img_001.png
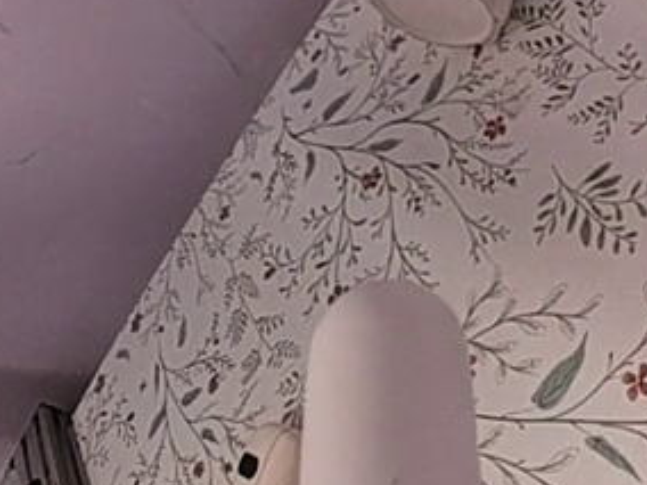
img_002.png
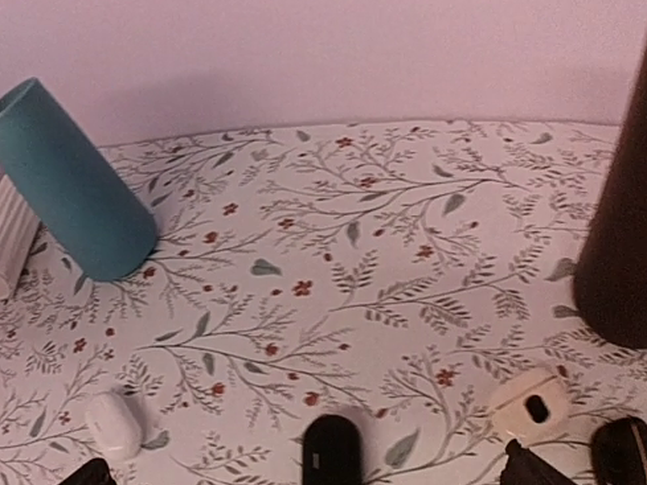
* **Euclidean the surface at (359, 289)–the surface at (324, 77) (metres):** 0.252
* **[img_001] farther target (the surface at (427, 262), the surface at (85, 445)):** surface at (85, 445)
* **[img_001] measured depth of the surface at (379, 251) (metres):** 0.419
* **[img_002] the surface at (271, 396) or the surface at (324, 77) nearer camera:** surface at (271, 396)
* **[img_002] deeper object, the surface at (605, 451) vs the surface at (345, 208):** surface at (345, 208)
